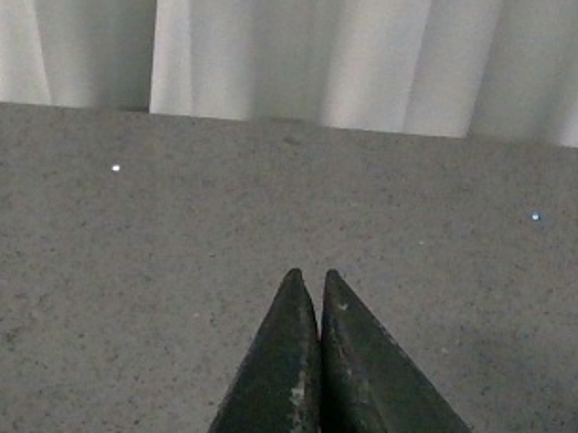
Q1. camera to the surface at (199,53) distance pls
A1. Maybe 58.3 cm.

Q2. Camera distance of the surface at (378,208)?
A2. The depth is 55.4 cm.

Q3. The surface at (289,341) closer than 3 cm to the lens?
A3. no

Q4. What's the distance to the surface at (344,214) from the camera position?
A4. It's about 54.4 cm away.

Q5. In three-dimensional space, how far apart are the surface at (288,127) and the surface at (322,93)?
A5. 4.1 cm

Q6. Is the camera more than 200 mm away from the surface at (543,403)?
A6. yes

